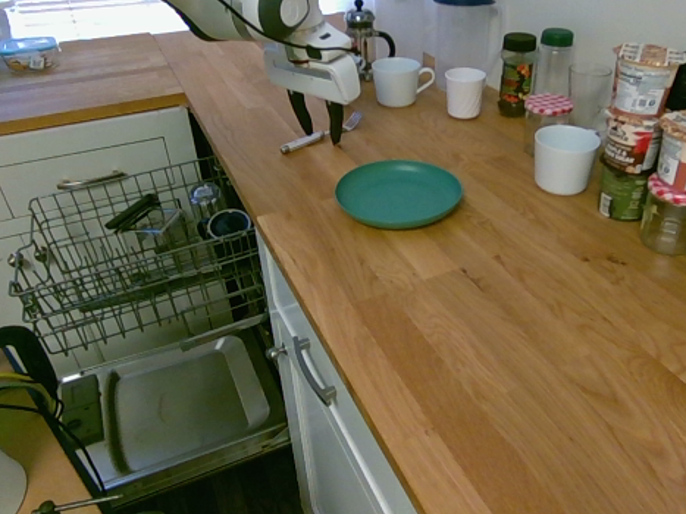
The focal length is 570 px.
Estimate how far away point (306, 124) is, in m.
1.072
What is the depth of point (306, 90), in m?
0.996
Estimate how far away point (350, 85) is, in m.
0.938
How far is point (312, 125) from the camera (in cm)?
108.6
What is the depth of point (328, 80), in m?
0.943
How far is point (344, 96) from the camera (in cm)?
93.8
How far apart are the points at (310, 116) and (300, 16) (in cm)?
25.5
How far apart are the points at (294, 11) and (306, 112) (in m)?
0.255
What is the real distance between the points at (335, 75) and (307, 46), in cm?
6.2
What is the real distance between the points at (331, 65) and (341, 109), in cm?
10.8
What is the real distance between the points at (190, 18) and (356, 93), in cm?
27.4
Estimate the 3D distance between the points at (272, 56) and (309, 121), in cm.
13.5
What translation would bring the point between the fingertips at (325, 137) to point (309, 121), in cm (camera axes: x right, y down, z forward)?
-3.1, -3.1, 0.3
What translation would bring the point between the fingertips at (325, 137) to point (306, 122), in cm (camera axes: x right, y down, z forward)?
-3.6, -2.8, -0.2
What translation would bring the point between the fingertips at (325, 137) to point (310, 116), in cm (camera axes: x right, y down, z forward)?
-2.8, -3.9, 0.3
